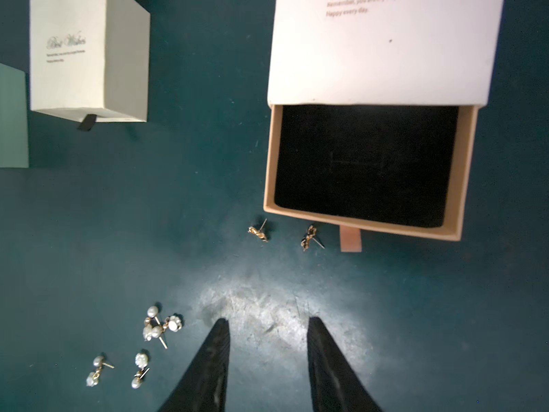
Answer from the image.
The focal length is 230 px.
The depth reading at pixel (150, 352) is 20 cm.
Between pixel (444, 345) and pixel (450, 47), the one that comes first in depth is pixel (450, 47).
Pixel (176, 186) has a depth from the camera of 18 cm.
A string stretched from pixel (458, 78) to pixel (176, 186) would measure 18 cm.
